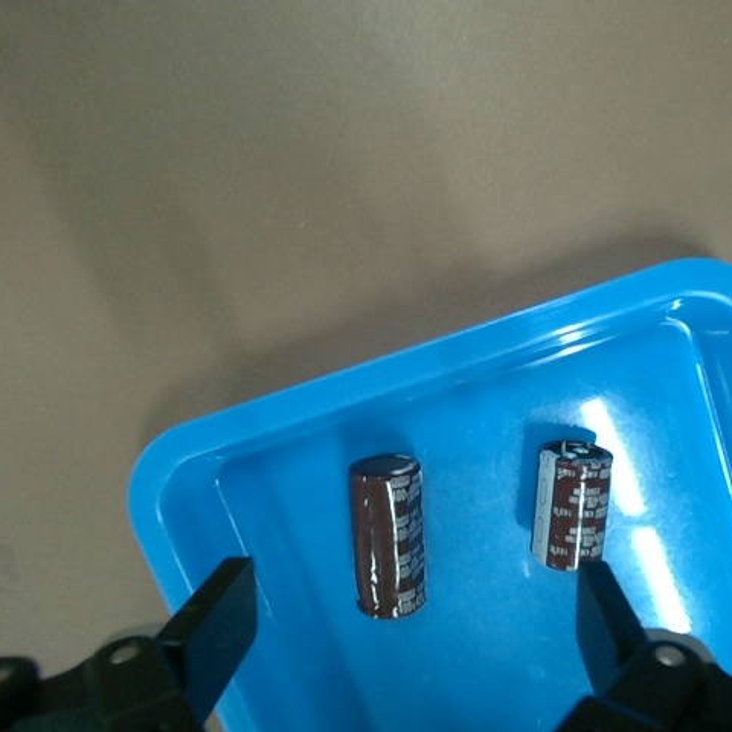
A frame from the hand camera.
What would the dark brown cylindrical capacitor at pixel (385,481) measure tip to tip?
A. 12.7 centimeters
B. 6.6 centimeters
B. 6.6 centimeters
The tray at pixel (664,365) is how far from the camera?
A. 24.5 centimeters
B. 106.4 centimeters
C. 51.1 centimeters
A. 24.5 centimeters
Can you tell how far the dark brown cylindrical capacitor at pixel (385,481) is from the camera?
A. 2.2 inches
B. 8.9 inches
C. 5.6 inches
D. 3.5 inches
B. 8.9 inches
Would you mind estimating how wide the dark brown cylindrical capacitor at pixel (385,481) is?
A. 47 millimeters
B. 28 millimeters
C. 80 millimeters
B. 28 millimeters
